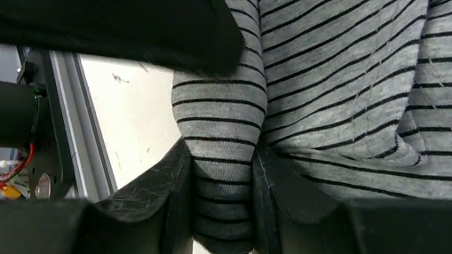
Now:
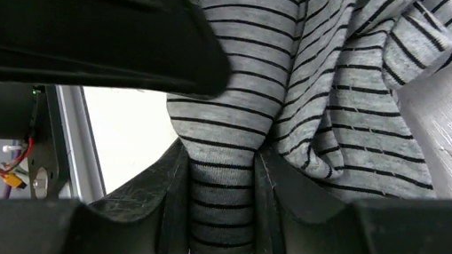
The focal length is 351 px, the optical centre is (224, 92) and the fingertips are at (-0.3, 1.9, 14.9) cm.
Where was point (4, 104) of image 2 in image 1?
[2, 111]
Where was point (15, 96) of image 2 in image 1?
[15, 101]
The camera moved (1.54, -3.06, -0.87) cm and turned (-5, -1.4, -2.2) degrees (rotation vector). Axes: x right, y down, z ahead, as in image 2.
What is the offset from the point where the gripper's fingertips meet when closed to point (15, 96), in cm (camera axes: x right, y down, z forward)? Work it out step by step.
Same point in image 1: (15, 101)
Lens distortion: small
Without the rotation = (15, 101) rotated by (5, 1.4, 2.2) degrees = (26, 63)
Shift in y = 63 - 96 = -33 px
Pixels from centre = 63 - 92 = -29 px
Depth = (focal length · move down - pixels from centre · move ahead) / shift = (351 · (-3.06) - (-29) · (-0.87)) / (-33) = (-1074.06 - 25.23) / (-33) = -1099.29 / (-33) = 33.3 cm
Right of the camera ≈ -20.1 cm
Down from the camera ≈ 0.4 cm
From the fingertips = (right, down, depth) - fingertips = (-20.1, 0.4, 33.3) - (-0.3, 1.9, 14.9) = (-19.8, -1.5, 18.4) cm
Would closing now pinch that exact spot? no
